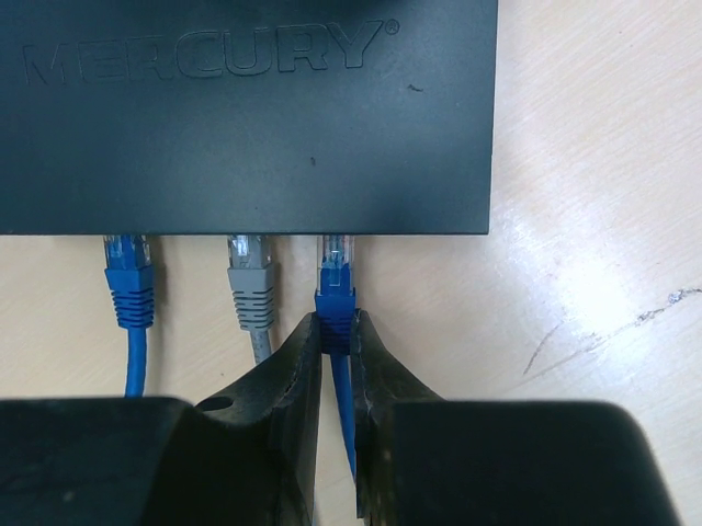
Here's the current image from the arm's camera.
> Judge whether the point at (683, 54) lies more than 0.05 m away from the camera.
Yes.
> Judge whether the point at (404, 386) lies more than 0.16 m away from the camera.
No.
> Judge whether the point at (674, 283) lies more than 0.2 m away from the camera.
No.
> Judge whether the point at (597, 359) lies more than 0.23 m away from the camera.
No.
> Judge whether the point at (520, 344) lies more than 0.058 m away from the camera.
Yes.
> Judge whether the point at (312, 127) lies more than 0.25 m away from the camera.
No.
> In the actual world, the point at (597, 359) is how far from the point at (520, 344)? Tell me briefly.
About 0.025 m, straight-line.
> Estimate depth: the point at (410, 381). Tell me briefly.
Around 0.088 m.
